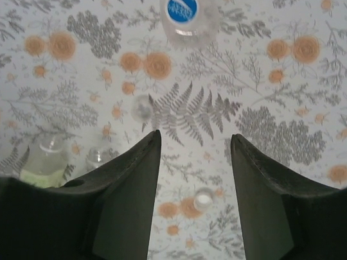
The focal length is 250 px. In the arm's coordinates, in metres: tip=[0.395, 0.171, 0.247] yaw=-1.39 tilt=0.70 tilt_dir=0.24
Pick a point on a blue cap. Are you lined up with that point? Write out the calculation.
Blue cap: pixel (182, 7)
Going straight down, the gripper lands at: (206, 92)
Error right in the picture ≈ -0.015 m
Error up in the picture ≈ 0.088 m
Picture right, in the arm's axes = (cos(yaw), sin(yaw)) = (cos(-1.39), sin(-1.39)) = (0.180, -0.984)
Picture up, in the arm's axes = (-sin(yaw), cos(yaw)) = (0.984, 0.180)
Move = error right × picture right + error up × picture up = -0.015 × (0.180, -0.984) + 0.088 × (0.984, 0.180) = (0.084, 0.031) m
Target = tip + move = (0.395, 0.171) + (0.084, 0.031) = (0.479, 0.202) m
Distance to move = √(0.084² + 0.031²) = 0.090 m
Lined up (within 0.02 m)? 0.090 ≥ 0.02, so no
